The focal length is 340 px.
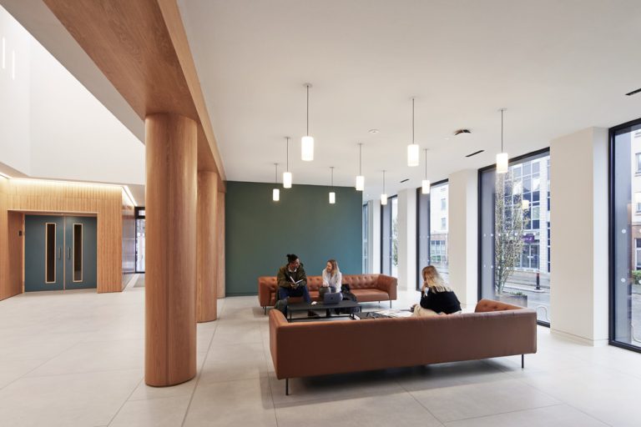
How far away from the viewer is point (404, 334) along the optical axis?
3566 mm

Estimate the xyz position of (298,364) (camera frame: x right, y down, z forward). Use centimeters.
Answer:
(-22, 147, 329)

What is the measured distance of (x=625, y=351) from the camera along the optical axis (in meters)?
4.70

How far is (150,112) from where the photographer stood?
3.54 meters

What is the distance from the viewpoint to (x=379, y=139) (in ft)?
18.5

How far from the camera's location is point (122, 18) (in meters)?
1.96

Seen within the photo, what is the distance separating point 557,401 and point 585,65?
322cm

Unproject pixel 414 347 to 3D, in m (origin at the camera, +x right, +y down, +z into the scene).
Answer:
(1.00, 1.43, 3.60)

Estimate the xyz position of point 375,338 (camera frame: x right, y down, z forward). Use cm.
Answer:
(56, 129, 348)

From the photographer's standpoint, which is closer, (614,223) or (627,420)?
(627,420)

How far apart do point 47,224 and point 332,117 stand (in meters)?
9.86

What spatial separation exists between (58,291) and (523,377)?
460 inches

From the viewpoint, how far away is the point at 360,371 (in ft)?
12.5

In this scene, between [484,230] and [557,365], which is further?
[484,230]

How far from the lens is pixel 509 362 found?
4203 mm

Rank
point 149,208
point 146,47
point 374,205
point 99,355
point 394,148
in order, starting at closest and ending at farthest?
point 146,47, point 149,208, point 99,355, point 394,148, point 374,205

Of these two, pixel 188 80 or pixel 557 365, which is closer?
pixel 188 80

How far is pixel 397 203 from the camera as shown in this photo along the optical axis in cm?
1123

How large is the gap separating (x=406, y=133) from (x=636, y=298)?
4.00m

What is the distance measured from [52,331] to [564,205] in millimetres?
8640

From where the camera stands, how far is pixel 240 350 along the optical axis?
467cm

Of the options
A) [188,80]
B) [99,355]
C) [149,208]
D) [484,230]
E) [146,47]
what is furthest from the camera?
[484,230]

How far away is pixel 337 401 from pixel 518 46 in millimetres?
3584
